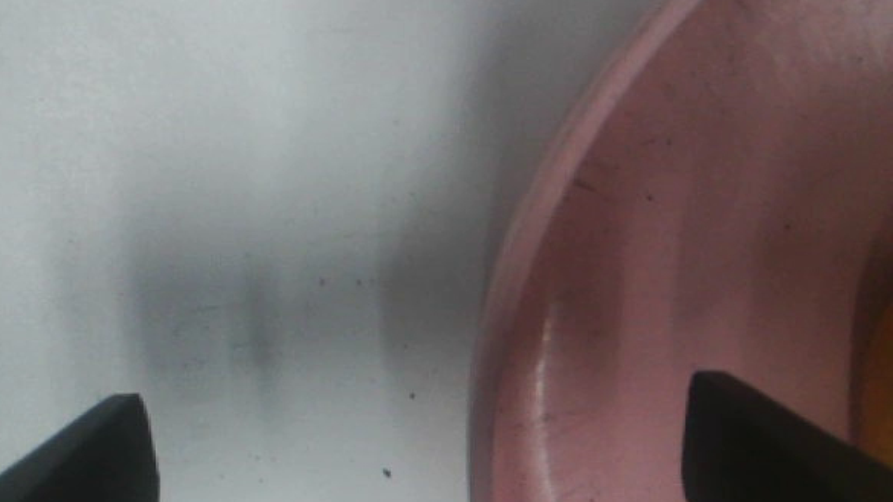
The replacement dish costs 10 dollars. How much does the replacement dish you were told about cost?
10 dollars
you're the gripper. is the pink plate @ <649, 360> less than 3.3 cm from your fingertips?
Nope
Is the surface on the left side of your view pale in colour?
Yes, it's pale.
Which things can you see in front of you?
A pink dish, part of something orange, a pale surface and dark gripper tips.
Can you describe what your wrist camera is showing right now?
I see a pink, round-edged dish resting on a pale grey-white surface marked with small dark specks. Part of something orange shows at the right edge. Two dark shapes at the bottom look like the tips of my gripper.
